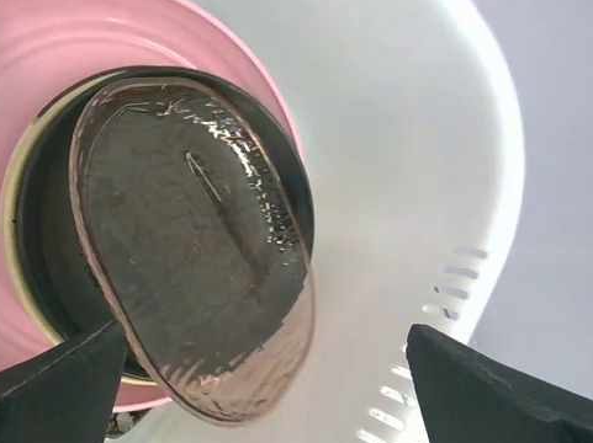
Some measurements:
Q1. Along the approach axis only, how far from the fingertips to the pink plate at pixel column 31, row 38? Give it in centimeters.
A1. Roughly 12.0 cm ahead of the tips.

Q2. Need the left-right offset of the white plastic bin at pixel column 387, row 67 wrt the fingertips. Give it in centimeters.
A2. 6.2 cm to the right or so.

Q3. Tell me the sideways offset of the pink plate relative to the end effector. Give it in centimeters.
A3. 9.8 cm to the left, roughly.

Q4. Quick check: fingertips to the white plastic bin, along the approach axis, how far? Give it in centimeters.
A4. I'd say 16.5 cm.

